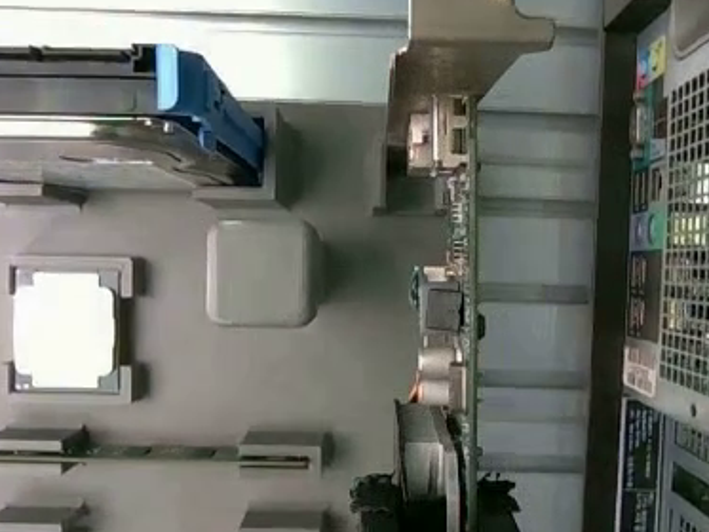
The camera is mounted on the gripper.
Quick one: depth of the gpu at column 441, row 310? 153 millimeters
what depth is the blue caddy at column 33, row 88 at 195 millimeters
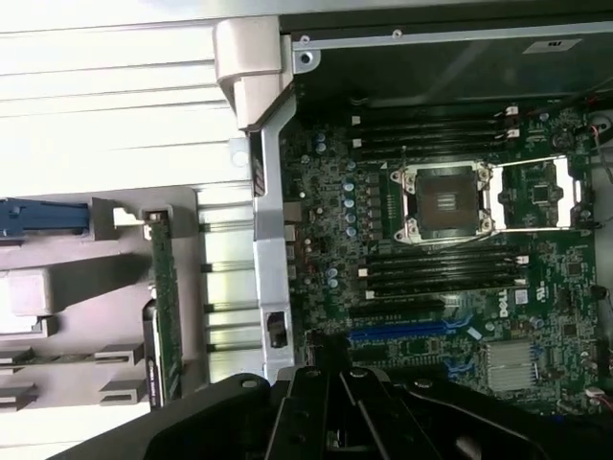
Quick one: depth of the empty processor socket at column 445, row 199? 353 millimeters
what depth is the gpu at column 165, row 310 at 305 millimeters
